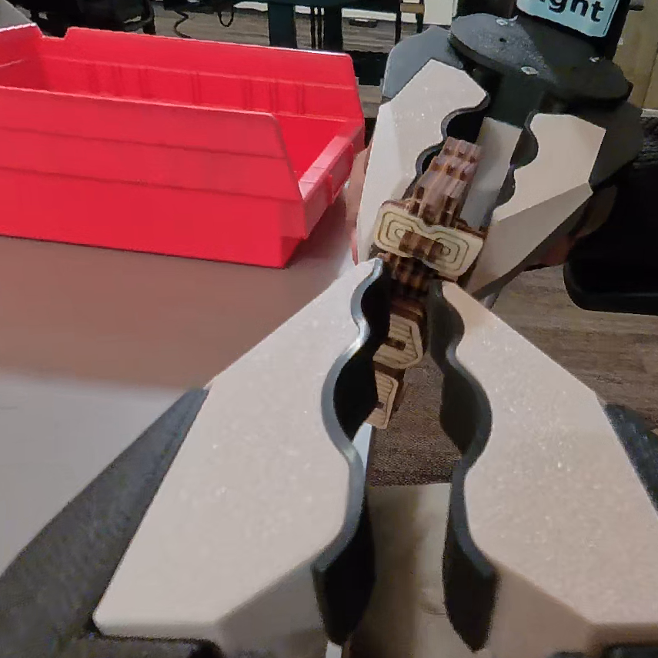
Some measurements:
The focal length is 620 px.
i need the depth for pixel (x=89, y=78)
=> 58.5 cm
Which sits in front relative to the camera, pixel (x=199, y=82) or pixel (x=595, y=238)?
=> pixel (x=595, y=238)
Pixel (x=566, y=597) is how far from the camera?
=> 6.3 cm
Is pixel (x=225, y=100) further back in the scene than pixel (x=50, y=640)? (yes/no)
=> yes
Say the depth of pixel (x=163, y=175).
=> 39.6 cm
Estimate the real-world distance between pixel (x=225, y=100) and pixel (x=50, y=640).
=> 55.0 cm
